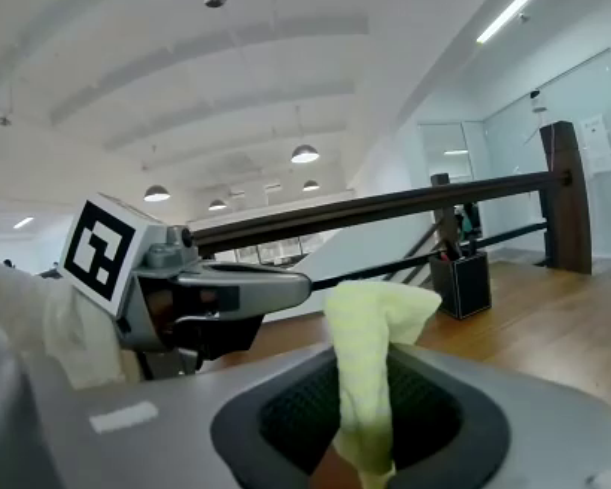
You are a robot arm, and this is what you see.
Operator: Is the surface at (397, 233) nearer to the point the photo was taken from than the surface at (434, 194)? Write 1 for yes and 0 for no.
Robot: 0
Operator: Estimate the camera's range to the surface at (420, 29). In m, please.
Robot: 1.37 m
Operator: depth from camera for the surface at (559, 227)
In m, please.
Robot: 0.68 m
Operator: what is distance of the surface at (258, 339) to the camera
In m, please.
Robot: 0.56 m
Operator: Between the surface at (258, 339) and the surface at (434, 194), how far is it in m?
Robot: 0.70 m
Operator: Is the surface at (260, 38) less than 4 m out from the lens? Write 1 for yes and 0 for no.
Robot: 1
